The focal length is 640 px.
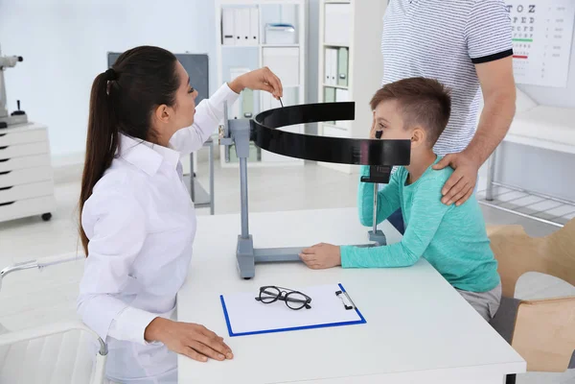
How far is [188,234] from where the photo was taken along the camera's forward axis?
1519mm

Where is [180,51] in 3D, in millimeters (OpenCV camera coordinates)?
(-900, -1182, 5367)

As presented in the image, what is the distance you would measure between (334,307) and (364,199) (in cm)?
52

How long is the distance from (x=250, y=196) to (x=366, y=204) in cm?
281

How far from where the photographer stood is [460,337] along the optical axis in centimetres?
126

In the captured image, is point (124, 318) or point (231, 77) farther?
point (231, 77)

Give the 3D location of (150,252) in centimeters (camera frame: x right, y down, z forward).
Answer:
(-32, 14, 147)

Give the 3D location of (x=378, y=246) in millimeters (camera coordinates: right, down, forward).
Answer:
(237, 142, 1667)

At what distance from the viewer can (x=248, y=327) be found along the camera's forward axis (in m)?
1.29

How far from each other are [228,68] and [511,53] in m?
4.02

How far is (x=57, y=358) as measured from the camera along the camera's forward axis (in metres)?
1.61

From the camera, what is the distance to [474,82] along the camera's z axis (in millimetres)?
1950

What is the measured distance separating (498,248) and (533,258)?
0.33 feet

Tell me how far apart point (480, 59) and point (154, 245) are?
1065mm

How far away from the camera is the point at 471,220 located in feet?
5.43

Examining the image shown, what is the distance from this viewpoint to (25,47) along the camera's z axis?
15.5 ft

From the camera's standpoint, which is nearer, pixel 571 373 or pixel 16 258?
pixel 571 373

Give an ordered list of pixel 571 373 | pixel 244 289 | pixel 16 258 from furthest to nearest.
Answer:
pixel 16 258, pixel 571 373, pixel 244 289

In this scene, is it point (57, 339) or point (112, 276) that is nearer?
point (112, 276)

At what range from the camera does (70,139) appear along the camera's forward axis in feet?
16.7

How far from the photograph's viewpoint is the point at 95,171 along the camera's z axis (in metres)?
1.44

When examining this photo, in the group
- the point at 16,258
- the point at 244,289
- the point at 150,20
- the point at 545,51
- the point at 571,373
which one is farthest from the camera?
the point at 150,20

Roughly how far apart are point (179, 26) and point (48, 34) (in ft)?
3.48
